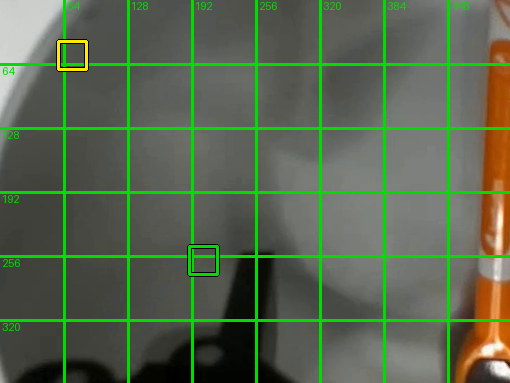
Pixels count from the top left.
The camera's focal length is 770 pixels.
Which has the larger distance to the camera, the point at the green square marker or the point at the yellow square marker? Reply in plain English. The point at the green square marker, by depth.
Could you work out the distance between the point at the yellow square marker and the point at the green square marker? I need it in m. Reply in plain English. It's about 0.077 m.
